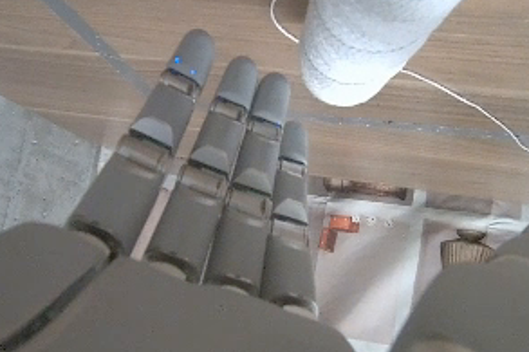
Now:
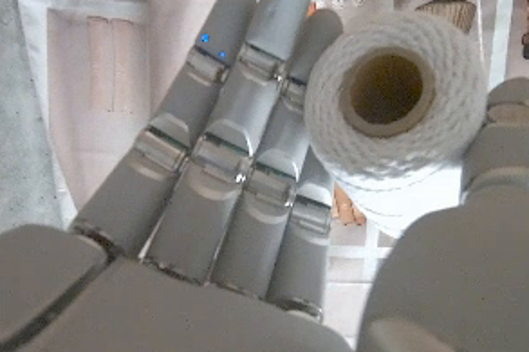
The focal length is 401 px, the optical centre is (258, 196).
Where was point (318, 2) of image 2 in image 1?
[354, 216]
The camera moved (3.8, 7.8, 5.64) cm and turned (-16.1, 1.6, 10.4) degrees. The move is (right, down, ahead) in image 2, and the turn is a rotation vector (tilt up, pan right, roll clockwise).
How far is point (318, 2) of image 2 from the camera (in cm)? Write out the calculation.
In image 1: (354, 216)
Lens distortion: small, but non-square pixels can throw off triangulation
Depth ≈ 56.2 cm
